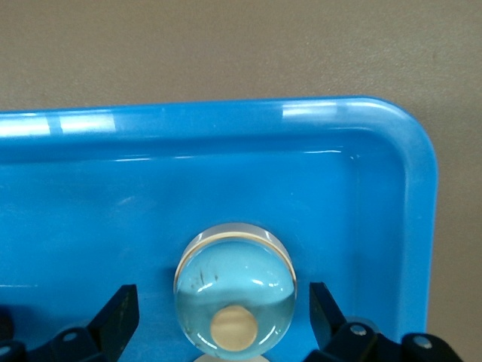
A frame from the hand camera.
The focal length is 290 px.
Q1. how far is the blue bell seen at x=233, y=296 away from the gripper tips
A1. 1.6 inches

